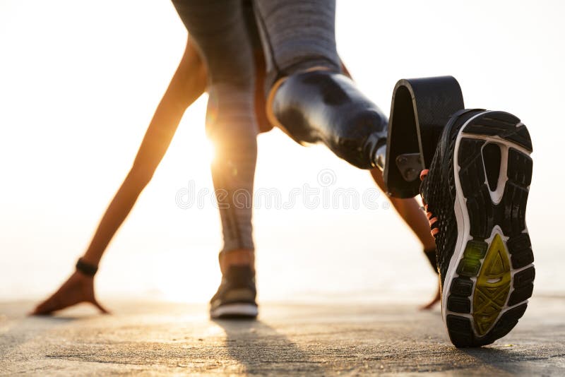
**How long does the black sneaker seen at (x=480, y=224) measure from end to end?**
0.266 meters

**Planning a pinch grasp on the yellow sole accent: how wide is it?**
0.038 meters

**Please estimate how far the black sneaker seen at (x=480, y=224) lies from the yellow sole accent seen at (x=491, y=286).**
0.071 meters

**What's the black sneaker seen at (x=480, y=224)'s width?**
0.105 meters

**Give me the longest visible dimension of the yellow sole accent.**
0.115 meters

